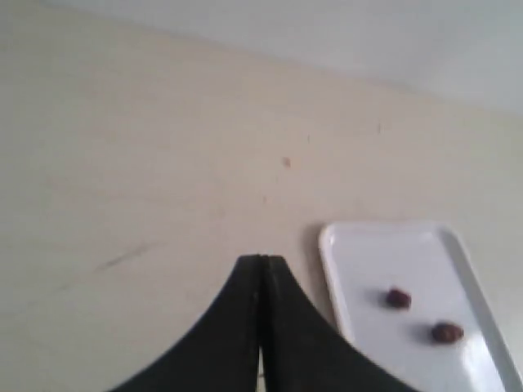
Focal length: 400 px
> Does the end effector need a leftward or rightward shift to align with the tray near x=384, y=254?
Right.
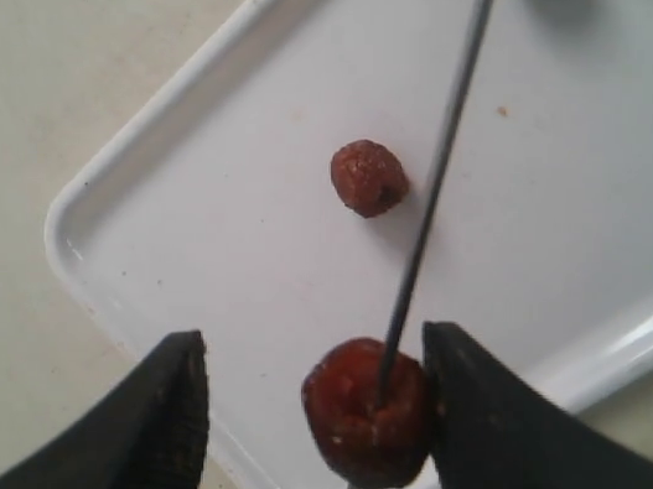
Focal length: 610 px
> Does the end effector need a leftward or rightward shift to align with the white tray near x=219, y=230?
Left.
